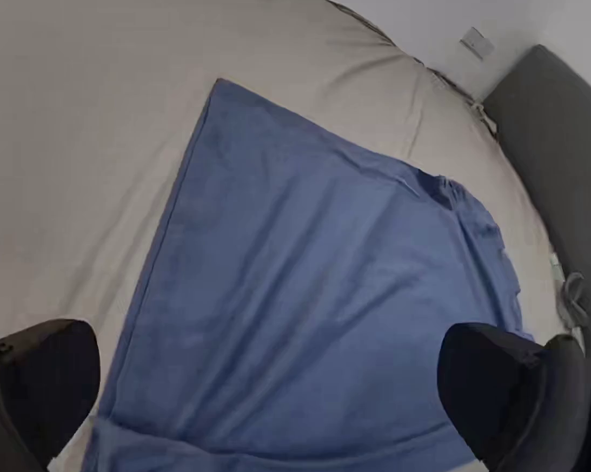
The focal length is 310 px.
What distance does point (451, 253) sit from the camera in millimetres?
485

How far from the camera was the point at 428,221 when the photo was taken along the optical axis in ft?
1.618

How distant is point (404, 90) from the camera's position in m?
0.795

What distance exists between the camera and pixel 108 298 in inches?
8.45

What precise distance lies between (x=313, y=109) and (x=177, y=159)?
0.274 metres

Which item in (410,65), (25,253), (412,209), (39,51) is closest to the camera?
(25,253)

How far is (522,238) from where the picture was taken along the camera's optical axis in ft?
2.359

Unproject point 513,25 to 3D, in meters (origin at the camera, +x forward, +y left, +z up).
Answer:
(0.967, -1.066, 0.913)

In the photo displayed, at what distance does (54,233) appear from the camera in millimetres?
208

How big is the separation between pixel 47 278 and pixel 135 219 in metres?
0.097

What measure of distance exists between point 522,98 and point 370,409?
1.479 m

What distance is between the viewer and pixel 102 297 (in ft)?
0.697

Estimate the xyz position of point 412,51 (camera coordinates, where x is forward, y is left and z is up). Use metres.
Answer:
(1.171, -0.559, 0.821)

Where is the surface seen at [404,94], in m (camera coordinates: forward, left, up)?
(0.772, -0.317, 0.386)

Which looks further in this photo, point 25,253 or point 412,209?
point 412,209

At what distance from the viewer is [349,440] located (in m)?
0.253

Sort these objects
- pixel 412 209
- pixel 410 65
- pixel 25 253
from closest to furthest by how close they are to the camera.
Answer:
pixel 25 253 < pixel 412 209 < pixel 410 65

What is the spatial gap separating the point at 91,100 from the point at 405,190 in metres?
0.484

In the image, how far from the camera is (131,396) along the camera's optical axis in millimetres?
192

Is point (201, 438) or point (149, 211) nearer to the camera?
point (201, 438)

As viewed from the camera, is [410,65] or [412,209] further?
[410,65]

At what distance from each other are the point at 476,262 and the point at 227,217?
0.461 meters

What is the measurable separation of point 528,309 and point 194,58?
2.710 ft
